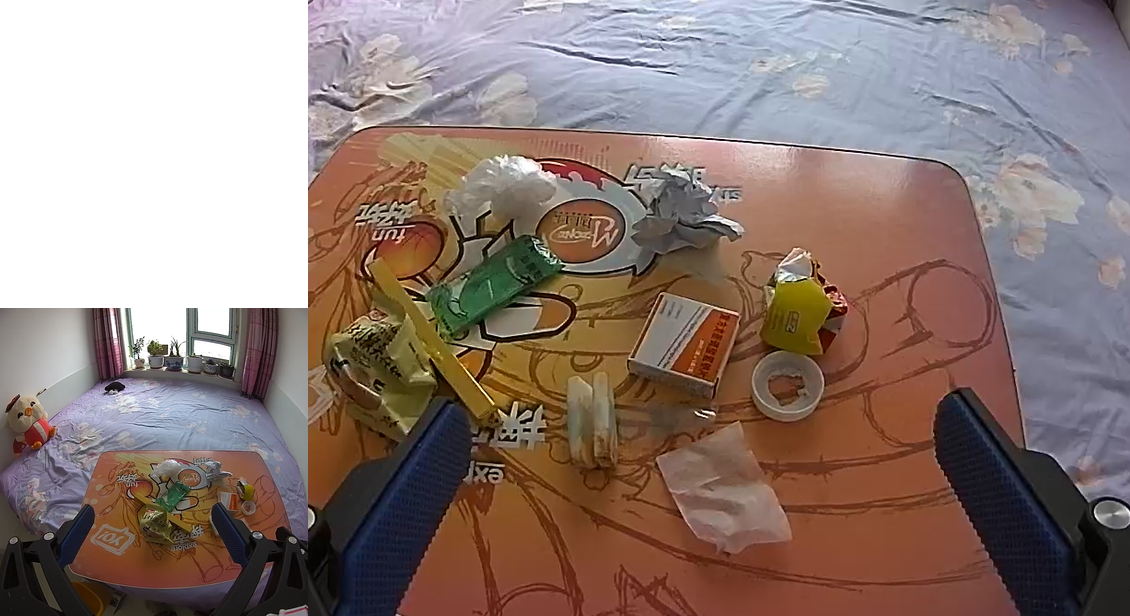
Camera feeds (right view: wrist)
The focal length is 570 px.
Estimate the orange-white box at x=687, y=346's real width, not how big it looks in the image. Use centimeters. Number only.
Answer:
5.1
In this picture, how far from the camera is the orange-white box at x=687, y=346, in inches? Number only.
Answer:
12.2
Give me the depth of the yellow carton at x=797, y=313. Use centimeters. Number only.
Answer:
30.8
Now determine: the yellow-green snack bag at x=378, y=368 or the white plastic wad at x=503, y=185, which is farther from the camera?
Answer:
white plastic wad
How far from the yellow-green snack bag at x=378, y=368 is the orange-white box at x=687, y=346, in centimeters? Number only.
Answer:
18.0
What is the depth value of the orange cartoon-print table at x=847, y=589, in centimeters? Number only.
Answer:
23.3
